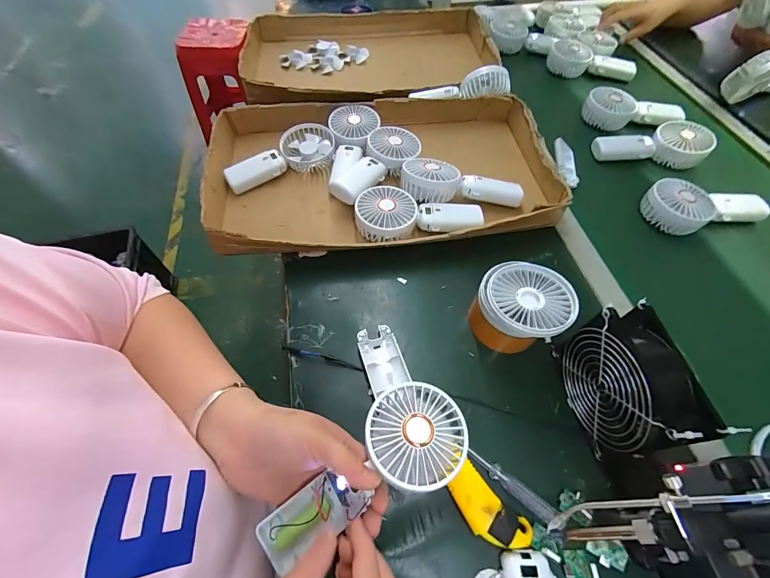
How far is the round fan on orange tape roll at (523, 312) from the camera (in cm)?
38.3
